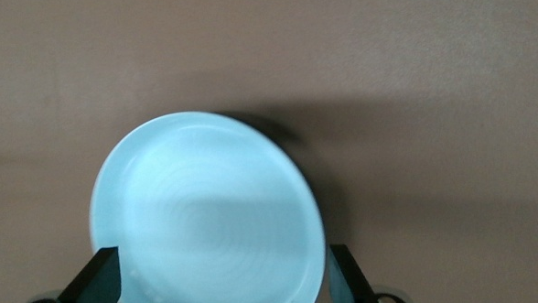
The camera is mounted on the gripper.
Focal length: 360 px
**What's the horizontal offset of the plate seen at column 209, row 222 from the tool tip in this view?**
0.7 inches left.

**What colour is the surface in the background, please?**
Brownish beige

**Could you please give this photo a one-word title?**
Plate

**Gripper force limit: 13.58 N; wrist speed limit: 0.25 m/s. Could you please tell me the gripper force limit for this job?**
The gripper force limit is 13.58 N.

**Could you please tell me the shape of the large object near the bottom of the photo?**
It is round, with its lower edge cut off by the bottom of the photo.

